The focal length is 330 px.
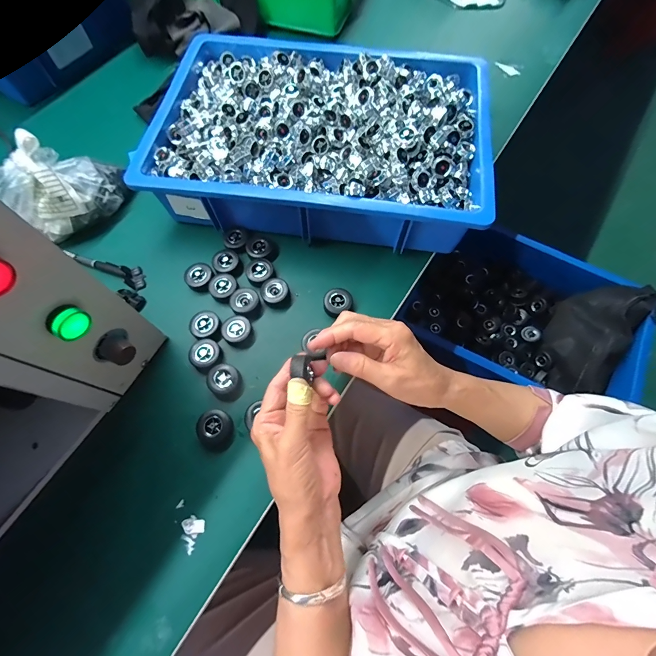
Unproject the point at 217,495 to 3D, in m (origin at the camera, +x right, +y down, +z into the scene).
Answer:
(-0.120, 0.181, 0.361)

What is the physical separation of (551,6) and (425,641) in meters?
1.061

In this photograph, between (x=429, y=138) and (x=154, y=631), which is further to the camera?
(x=429, y=138)

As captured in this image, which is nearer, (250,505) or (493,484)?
(493,484)

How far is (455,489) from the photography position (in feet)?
1.109

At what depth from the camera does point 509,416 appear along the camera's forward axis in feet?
1.253

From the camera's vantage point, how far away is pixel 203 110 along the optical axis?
1.477 feet

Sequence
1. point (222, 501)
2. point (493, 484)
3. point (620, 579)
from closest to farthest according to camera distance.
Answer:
1. point (620, 579)
2. point (493, 484)
3. point (222, 501)

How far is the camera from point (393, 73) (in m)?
0.437

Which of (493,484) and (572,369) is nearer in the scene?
(493,484)

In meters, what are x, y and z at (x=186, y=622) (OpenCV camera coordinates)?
(-0.133, 0.277, 0.313)

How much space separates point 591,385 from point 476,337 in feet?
0.672

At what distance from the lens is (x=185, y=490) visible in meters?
0.360

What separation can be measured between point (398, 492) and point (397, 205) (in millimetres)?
359

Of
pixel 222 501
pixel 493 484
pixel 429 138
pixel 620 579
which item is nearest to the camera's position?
pixel 620 579

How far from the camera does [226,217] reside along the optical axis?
0.468m

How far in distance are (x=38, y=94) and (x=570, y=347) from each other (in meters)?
1.058

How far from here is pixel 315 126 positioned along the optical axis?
17.15 inches

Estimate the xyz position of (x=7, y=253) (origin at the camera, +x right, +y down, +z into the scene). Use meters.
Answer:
(-0.212, -0.049, 0.220)

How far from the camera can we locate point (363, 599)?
30.0cm

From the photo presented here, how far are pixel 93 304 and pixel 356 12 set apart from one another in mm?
818

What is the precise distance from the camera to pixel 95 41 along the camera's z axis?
0.600 m

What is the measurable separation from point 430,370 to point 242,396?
218 mm
